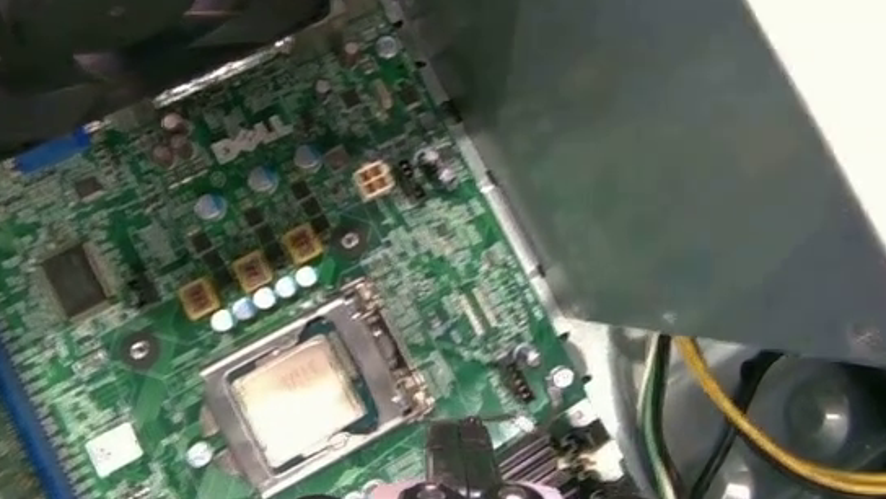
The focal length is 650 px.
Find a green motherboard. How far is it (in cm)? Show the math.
Location: (263, 232)
Endpoints: (24, 389), (489, 206)
Span in pixels = sqrt((489 - 24)^2 + (389 - 206)^2) = 500 px
Real span: about 16.2 cm
Distance from the camera = focal length * real span / span in pixels = 650 * 16.2 / 500 = 21.1 cm
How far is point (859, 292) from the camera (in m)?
0.102
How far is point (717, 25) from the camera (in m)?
0.104
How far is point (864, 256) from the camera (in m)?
0.098
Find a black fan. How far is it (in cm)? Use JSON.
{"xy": [62, 0], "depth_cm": 11.4}
